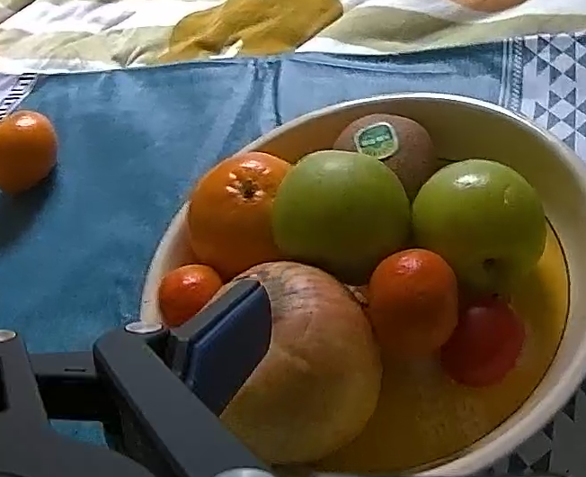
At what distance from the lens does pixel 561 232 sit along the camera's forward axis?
0.887 feet

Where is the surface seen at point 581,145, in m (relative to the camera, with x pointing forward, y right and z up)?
(0.310, 0.143, 0.045)

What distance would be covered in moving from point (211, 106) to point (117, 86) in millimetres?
104

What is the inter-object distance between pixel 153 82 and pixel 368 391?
1.073 ft

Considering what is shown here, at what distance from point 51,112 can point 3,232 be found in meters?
0.120

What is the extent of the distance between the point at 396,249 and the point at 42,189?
28.6cm

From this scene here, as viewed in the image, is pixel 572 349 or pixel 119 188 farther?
pixel 119 188

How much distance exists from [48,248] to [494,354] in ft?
0.914

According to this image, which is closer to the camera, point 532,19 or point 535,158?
point 535,158

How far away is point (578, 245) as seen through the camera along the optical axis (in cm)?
25.6

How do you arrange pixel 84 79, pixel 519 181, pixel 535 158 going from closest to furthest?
pixel 519 181, pixel 535 158, pixel 84 79

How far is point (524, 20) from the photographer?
69.4cm

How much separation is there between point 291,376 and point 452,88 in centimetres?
22.4

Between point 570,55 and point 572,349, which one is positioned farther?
point 570,55

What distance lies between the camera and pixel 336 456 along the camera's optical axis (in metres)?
0.238

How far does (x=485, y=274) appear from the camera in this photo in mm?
248

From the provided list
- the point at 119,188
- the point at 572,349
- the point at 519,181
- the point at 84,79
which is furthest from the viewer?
the point at 84,79

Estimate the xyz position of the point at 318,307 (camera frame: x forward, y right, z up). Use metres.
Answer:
(0.224, 0.008, -0.023)

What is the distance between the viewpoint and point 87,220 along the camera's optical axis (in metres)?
0.401

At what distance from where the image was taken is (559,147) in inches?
10.68

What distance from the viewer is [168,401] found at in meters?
0.083

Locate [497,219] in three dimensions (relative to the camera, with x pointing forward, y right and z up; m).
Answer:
(0.242, 0.076, 0.007)

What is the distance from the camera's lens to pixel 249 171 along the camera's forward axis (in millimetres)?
293
